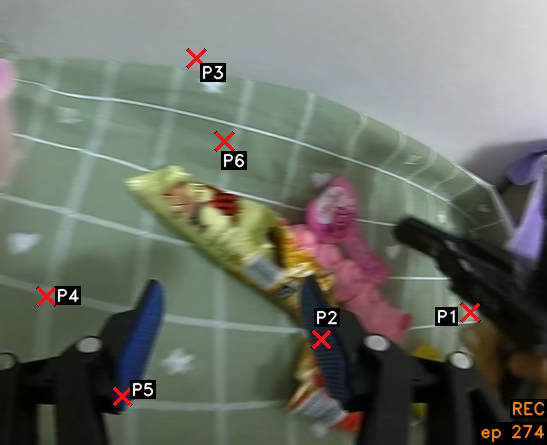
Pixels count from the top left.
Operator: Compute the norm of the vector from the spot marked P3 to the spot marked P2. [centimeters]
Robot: 18.7
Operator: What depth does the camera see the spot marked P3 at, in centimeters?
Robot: 18.3
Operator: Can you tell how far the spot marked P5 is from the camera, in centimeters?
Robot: 6.3
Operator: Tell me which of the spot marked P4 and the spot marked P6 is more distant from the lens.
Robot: spot marked P6
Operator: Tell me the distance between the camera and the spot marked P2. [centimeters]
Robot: 9.8
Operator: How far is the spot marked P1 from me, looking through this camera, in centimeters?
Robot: 29.4
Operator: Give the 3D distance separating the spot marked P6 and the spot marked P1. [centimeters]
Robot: 32.7
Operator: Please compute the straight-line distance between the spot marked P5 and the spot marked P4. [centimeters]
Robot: 8.8
